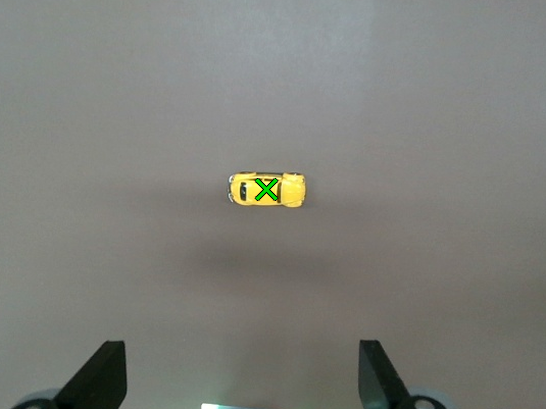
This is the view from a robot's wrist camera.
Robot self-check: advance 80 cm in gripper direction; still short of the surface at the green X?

no

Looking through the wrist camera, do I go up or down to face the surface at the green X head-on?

Up in the wrist-cam view.

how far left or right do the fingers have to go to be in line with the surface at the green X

Around 0.7 cm right.

